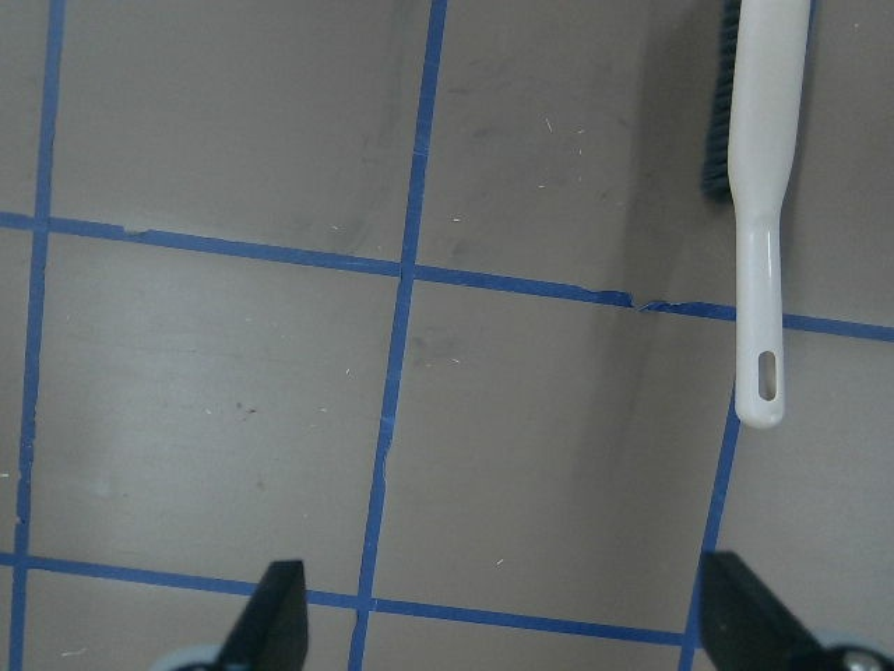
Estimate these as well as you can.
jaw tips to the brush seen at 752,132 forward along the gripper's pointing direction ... 0.235 metres.
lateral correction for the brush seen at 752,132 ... Right.
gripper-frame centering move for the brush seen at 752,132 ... Right: 0.162 metres, then up: 0.154 metres.
